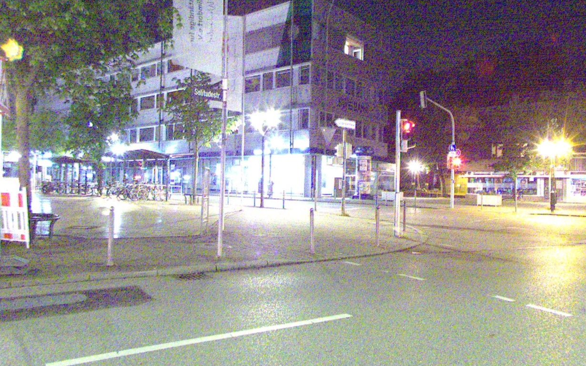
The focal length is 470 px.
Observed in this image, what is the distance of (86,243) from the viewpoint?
8840 millimetres

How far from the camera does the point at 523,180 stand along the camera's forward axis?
52.9 meters

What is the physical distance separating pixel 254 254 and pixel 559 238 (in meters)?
9.23

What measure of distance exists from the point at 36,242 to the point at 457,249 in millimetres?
8805

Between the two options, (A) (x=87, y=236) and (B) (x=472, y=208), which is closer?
(A) (x=87, y=236)

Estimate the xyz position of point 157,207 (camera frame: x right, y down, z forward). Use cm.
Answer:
(-533, 93, 1803)

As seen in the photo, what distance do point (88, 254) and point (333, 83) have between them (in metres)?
36.8

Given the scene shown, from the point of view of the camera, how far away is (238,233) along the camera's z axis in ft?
37.9

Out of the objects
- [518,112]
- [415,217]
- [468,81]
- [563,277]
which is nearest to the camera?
[563,277]

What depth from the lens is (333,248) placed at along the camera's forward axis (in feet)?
33.0

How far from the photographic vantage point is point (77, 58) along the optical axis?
29.5 ft

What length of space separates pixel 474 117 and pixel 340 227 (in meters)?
46.5

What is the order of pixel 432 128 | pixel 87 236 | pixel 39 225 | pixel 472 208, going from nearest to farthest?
pixel 87 236
pixel 39 225
pixel 472 208
pixel 432 128

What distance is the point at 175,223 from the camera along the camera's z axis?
12995mm

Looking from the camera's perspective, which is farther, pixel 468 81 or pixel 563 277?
pixel 468 81

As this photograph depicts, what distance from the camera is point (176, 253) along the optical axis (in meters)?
8.34

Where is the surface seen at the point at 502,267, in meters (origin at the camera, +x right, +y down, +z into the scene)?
(3.58, 1.40, 8.32)

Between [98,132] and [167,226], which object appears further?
[98,132]

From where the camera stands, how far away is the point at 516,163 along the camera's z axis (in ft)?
152

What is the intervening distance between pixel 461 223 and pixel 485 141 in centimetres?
3249

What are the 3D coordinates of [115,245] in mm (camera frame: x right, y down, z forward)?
(-3402, 1151, 8771)

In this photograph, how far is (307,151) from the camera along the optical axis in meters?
40.2

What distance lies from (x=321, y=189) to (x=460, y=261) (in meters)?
31.8
